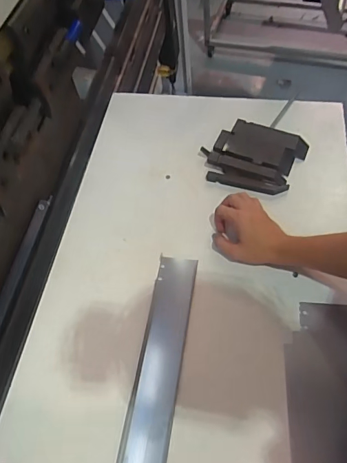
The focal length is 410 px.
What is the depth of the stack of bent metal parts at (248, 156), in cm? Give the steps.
Endpoints: (202, 147), (290, 170)
Actual span ≈ 17.6 cm
Span in pixels = sqrt((290 - 202)^2 + (170 - 147)^2) = 91 px
Distance from the camera = focal length * actual span / span in pixels = 410 * 17.6 / 91 = 79.3 cm
